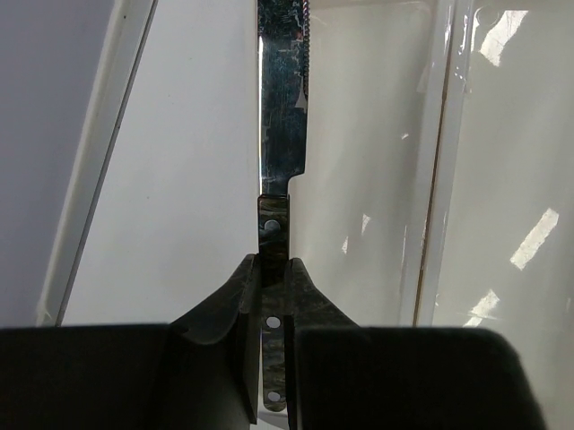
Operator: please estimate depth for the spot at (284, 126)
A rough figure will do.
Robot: 117 mm.
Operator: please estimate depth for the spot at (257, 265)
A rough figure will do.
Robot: 126 mm.
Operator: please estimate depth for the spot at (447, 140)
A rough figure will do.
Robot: 208 mm.
